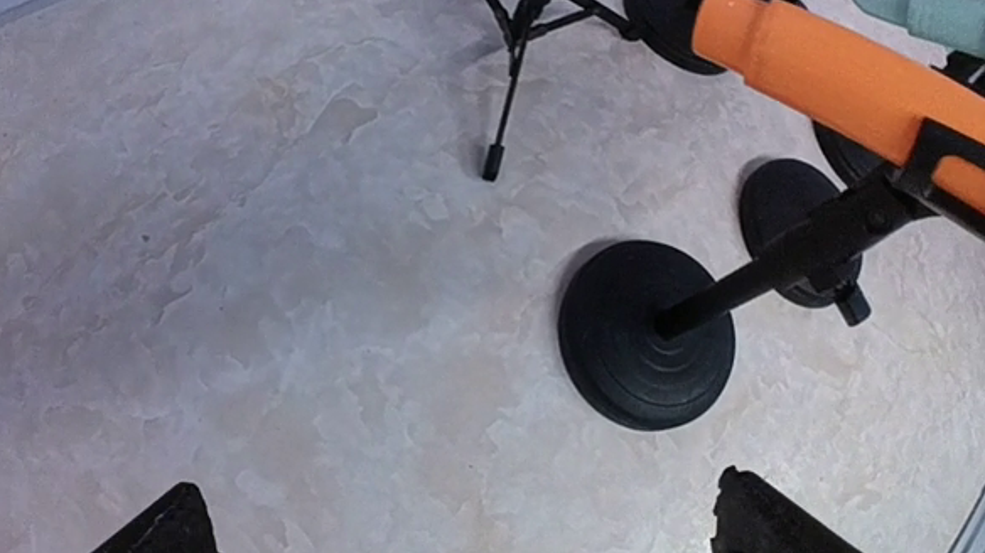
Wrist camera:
> Shifting the gripper to the camera's right: is that moving closer to the microphone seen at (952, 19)?
yes
> Which border of the frame, left or right, lies nearest the microphone?
right
